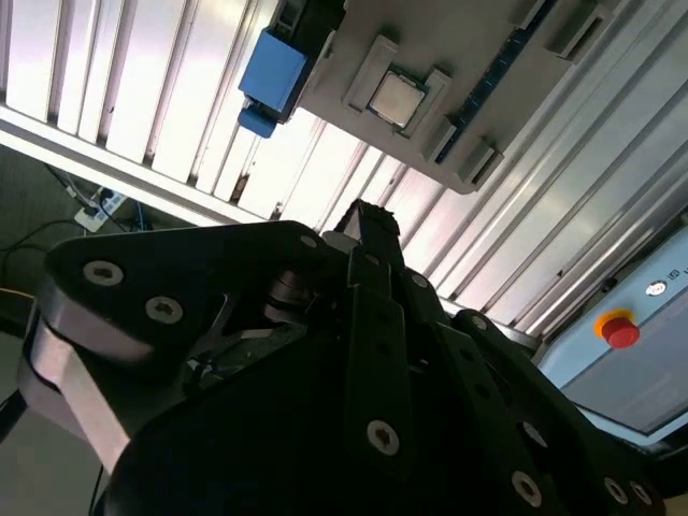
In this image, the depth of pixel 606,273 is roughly 42.5 cm.
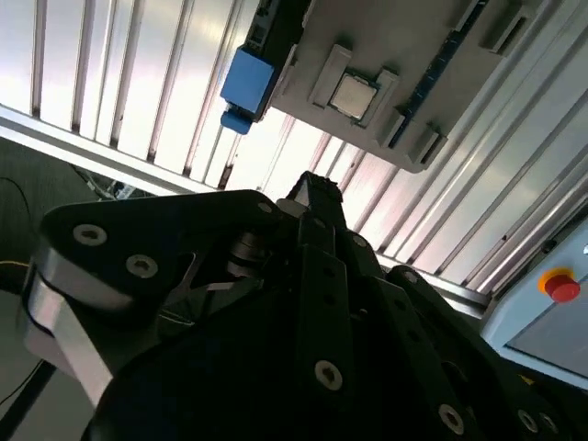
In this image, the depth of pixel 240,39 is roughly 32.4 cm.
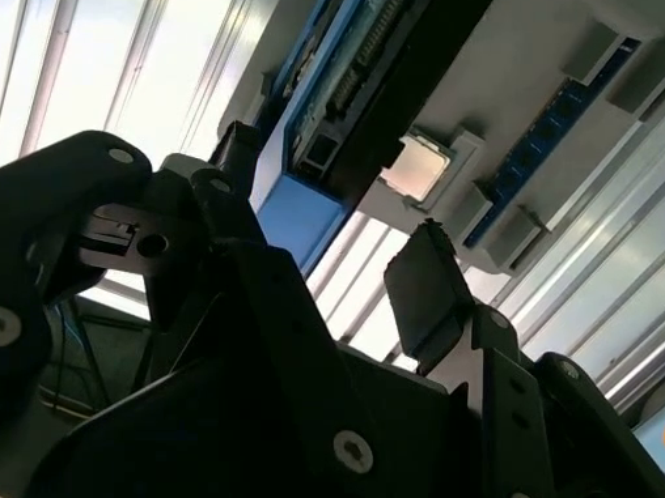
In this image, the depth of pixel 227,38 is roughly 26.9 cm.
